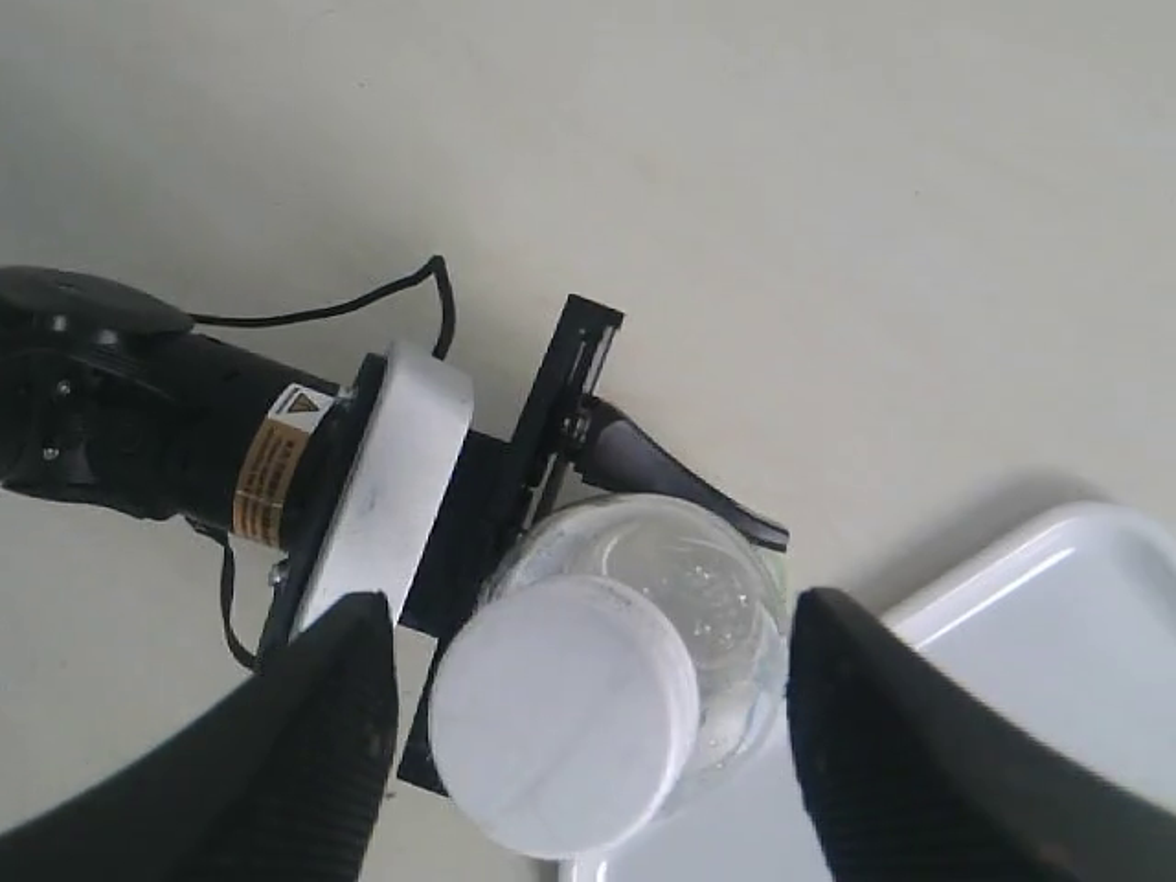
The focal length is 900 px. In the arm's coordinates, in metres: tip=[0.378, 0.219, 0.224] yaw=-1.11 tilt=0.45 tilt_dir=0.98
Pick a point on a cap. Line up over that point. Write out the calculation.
Cap: pixel (561, 717)
Where the gripper would land: (612, 640)
Error right in the image ~ -0.007 m
Error up in the image ~ -0.011 m
Image right, in the arm's axes = (cos(yaw), sin(yaw)) = (cos(-1.11), sin(-1.11)) = (0.445, -0.896)
Image up, in the arm's axes = (-sin(yaw), cos(yaw)) = (0.896, 0.445)
Move = error right * image right + error up * image up = -0.007 * (0.445, -0.896) + (-0.011) * (0.896, 0.445) = (-0.013, 0.001) m
Target = tip + move = (0.378, 0.219) + (-0.013, 0.001) = (0.365, 0.220) m
Distance to move = sqrt((-0.013)**2 + 0.001**2) = 0.013 m
Already lined up (within 0.02 m)? 0.013 < 0.02, so yes
